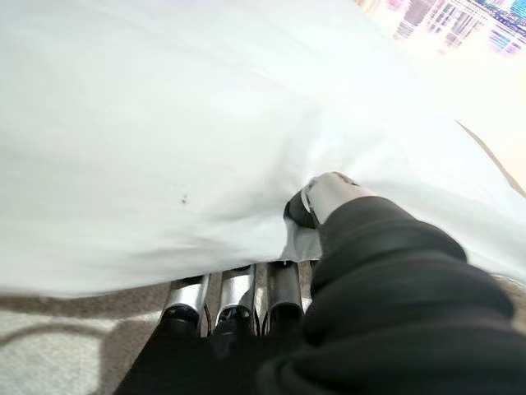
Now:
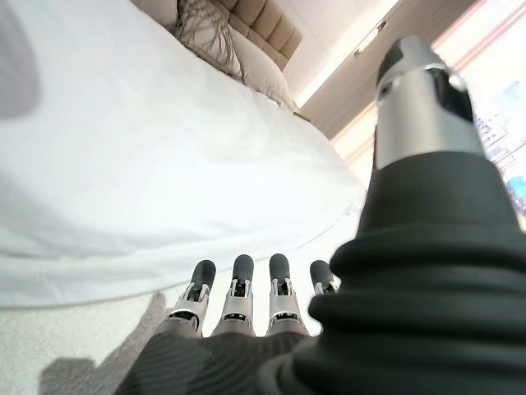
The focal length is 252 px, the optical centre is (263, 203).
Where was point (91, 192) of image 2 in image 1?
out of view
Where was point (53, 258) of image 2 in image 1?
out of view
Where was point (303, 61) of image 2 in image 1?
out of view
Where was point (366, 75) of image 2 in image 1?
out of view
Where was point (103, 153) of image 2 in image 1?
out of view
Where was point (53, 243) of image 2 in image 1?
out of view
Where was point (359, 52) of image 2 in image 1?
out of view
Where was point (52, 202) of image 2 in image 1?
out of view
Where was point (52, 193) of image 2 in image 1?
out of view
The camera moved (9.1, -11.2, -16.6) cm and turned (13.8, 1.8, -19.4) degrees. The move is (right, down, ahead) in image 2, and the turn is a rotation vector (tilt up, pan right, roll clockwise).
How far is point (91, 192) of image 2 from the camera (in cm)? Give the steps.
Match in image 1: out of view, so can't triangulate
Depth ≈ 27.9 cm
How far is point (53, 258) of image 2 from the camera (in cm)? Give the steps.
Match in image 1: out of view, so can't triangulate
Depth ≈ 22.5 cm
